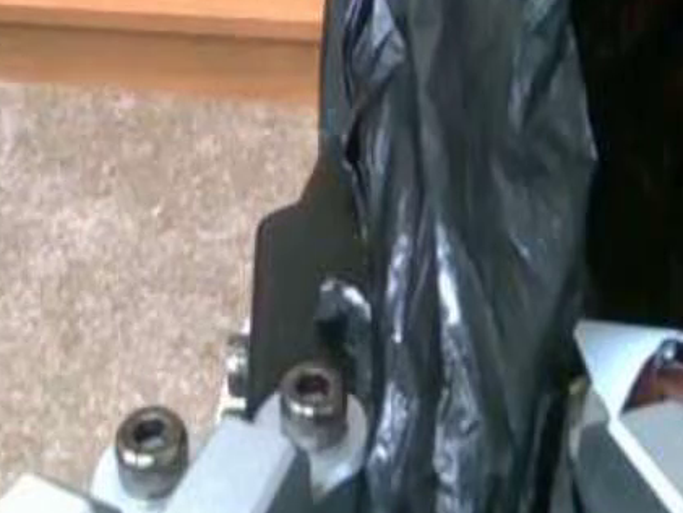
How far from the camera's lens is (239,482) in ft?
0.291

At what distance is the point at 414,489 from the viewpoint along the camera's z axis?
9.6cm

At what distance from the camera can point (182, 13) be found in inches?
20.08

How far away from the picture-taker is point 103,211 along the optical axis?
516 millimetres

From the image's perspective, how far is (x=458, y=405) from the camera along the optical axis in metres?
0.097

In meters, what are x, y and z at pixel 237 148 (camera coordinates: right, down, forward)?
(-0.072, -0.055, 0.534)

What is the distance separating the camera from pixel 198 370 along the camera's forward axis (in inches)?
17.69

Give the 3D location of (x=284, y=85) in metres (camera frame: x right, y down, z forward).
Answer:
(-0.040, -0.089, 0.542)

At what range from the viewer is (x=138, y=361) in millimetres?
457

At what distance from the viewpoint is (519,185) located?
105 millimetres

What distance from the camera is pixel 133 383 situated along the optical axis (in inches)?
17.69
